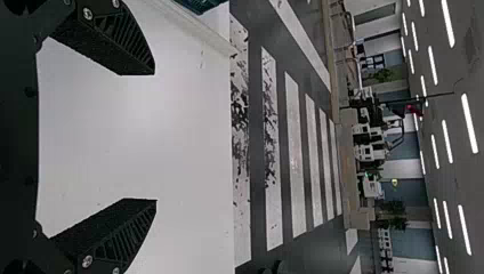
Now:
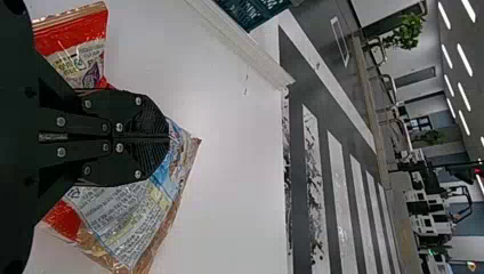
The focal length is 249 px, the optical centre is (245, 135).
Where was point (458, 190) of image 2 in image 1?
[396, 122]
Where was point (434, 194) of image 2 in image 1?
[376, 127]
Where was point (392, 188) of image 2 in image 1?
[341, 123]
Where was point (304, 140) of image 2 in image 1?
[262, 83]
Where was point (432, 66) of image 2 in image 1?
[393, 3]
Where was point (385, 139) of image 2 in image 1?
[339, 78]
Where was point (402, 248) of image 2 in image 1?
[344, 172]
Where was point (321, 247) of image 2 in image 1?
[274, 174]
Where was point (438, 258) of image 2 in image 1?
[371, 178]
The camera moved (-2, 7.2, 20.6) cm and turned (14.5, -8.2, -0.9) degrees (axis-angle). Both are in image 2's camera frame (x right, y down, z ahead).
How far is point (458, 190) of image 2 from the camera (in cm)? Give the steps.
Match in image 1: (396, 122)
Lens distortion: small
Corrected for the turn = (396, 122) rotated by (-14.5, 8.2, 0.9) degrees = (454, 191)
Disparity in x = 454 - 458 = -4 px, too small to triangulate
Estimated depth ~ 952.0 cm
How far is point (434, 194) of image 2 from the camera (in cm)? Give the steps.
Match in image 1: (376, 127)
Lens distortion: small
Corrected for the turn = (376, 127) rotated by (-14.5, 8.2, 0.9) degrees = (430, 196)
Disparity in x = 430 - 434 = -4 px, too small to triangulate
Estimated depth ~ 793.5 cm
